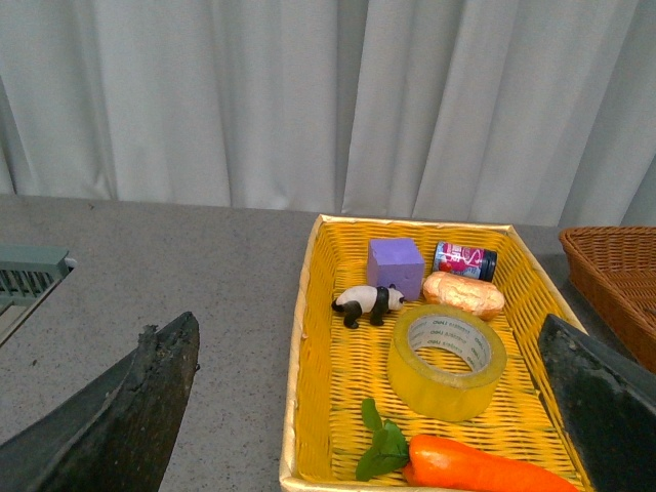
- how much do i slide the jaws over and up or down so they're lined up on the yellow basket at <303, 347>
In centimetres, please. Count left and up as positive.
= (3.2, -20.2)
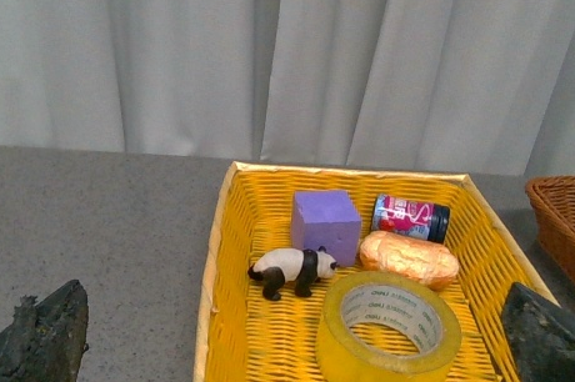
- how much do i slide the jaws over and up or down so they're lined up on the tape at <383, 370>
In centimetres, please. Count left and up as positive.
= (-9.1, -21.7)
